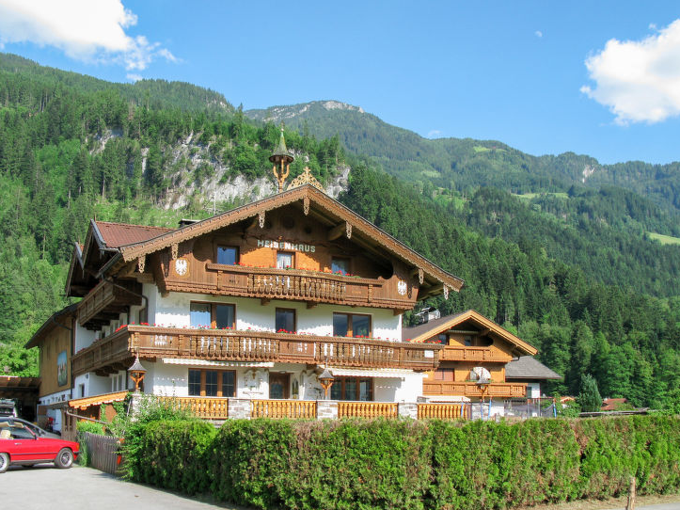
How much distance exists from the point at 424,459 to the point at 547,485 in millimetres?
3601

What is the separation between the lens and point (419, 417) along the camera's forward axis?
26.6m

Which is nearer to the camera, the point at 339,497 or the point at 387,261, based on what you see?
the point at 339,497

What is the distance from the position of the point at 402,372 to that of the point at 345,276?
4457 millimetres

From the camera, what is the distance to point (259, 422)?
620 inches

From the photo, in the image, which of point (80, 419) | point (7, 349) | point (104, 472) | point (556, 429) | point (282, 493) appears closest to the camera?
point (282, 493)

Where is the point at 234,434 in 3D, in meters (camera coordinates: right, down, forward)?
(-2.18, 3.71, 16.05)

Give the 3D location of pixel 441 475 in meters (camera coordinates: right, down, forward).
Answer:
(2.10, 4.56, 16.03)

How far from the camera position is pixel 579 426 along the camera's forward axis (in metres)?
18.7

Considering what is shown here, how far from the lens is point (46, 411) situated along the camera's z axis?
41.8 meters

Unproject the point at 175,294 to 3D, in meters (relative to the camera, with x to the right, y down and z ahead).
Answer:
(-6.07, 1.47, 28.57)

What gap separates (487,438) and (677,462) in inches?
264

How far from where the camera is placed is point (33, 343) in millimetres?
51704

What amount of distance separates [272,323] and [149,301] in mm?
4770

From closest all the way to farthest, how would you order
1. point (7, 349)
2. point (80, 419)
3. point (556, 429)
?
point (556, 429), point (80, 419), point (7, 349)

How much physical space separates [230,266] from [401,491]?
1449 cm

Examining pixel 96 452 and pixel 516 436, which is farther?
pixel 96 452

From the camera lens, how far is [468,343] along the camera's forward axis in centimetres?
4705

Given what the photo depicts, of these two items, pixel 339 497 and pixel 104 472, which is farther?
pixel 104 472

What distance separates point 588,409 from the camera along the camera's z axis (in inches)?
2600

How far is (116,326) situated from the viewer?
35.5 m

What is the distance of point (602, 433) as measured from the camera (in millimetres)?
18961

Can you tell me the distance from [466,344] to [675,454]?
87.4 ft
